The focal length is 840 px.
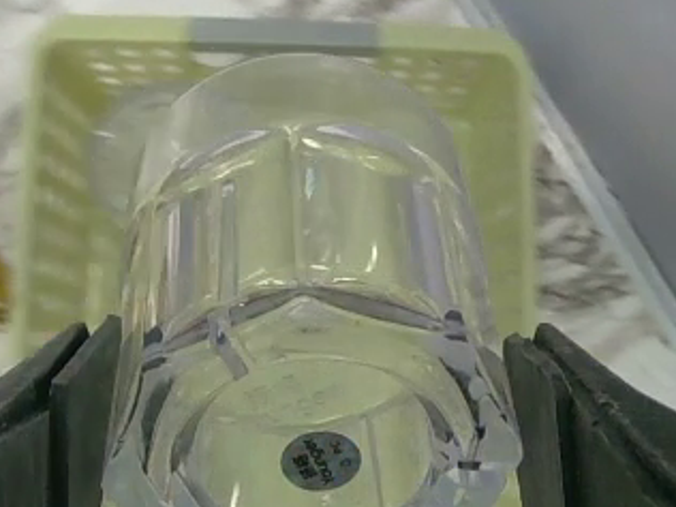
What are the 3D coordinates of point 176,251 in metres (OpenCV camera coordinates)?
(-0.026, 0.000, 0.137)

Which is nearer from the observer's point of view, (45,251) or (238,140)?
(238,140)

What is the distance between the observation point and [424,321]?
127 mm

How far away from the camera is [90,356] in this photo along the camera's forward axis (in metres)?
0.124

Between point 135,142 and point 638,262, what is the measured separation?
0.270 metres

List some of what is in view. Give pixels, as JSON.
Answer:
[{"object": "clear faceted glass", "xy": [309, 358]}]

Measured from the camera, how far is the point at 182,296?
0.130m

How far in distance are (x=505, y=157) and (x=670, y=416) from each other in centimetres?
27.8

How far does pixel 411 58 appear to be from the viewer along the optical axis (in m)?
0.362

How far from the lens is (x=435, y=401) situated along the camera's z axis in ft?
0.431

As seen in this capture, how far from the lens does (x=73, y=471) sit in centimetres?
11.2

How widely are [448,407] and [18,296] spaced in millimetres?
246

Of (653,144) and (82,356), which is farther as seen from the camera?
(653,144)

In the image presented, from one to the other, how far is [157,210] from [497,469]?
72 millimetres

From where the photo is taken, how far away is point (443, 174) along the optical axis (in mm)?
154

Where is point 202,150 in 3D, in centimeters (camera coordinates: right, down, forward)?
(-2.4, -1.8, 15.0)

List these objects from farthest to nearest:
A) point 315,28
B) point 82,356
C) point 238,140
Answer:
point 315,28 → point 238,140 → point 82,356

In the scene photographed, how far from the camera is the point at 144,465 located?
12.9 cm
